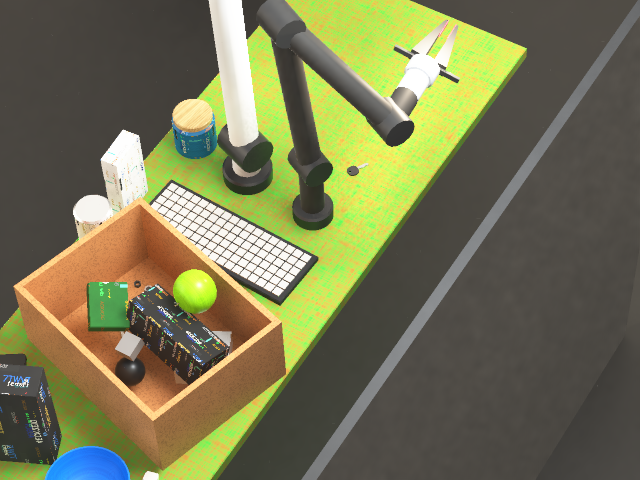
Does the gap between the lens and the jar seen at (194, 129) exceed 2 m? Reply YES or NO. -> YES
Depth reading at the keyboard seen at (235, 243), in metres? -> ~3.7 m
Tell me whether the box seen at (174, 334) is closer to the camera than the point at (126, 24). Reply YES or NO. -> YES
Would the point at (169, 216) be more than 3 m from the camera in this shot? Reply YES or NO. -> YES
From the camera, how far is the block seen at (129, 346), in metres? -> ~3.5 m
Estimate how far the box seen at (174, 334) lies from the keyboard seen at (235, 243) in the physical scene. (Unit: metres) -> ~0.3 m
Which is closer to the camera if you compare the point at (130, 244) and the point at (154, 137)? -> the point at (130, 244)
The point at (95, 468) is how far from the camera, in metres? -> ~3.4 m
